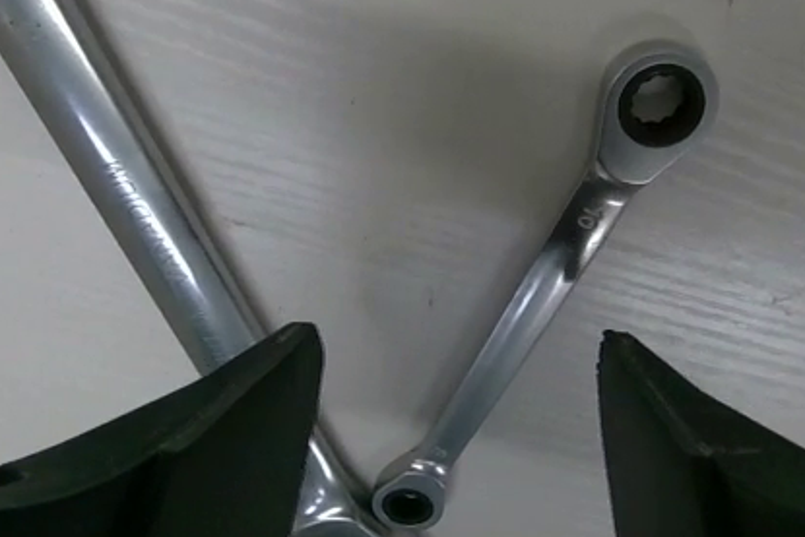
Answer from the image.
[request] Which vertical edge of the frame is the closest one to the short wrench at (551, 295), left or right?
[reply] right
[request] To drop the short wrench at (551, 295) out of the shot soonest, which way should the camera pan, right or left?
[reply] left
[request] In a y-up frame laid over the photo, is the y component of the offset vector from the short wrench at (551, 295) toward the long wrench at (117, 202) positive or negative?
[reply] positive
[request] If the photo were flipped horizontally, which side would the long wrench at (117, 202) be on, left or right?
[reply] right
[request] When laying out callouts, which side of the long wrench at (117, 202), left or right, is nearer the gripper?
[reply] right
